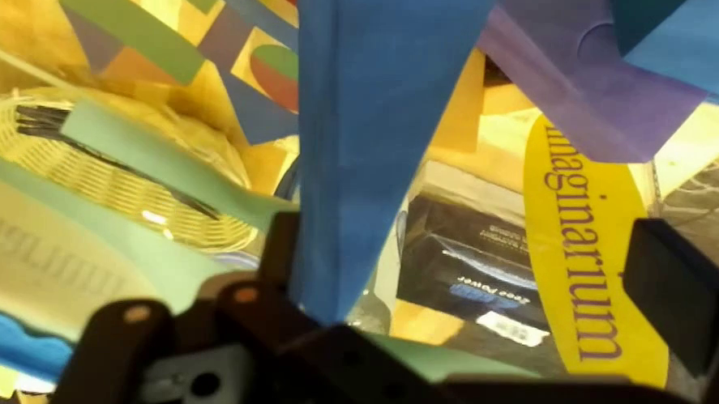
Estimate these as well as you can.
I need to know if the purple block located at (567, 57) is closer than 0.09 m to the camera. Return JSON. -> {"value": false}
Which object has the greater depth, the spot at pixel (377, 49) or the spot at pixel (40, 152)? Return JSON. -> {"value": "spot at pixel (40, 152)"}
the spot at pixel (22, 313) further from lens than the spot at pixel (106, 151)
Return JSON. -> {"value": false}
Which is more close to camera, the spot at pixel (250, 359) or the spot at pixel (295, 265)? Return JSON. -> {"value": "spot at pixel (250, 359)"}
Tell me how far into the scene the spot at pixel (643, 103) sits, measured from the camera. (in metres) Return JSON. -> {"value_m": 0.223}
Let me check the distance from the purple block located at (567, 57) to the spot at pixel (643, 103). (in metres) Return JSON. -> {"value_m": 0.034}
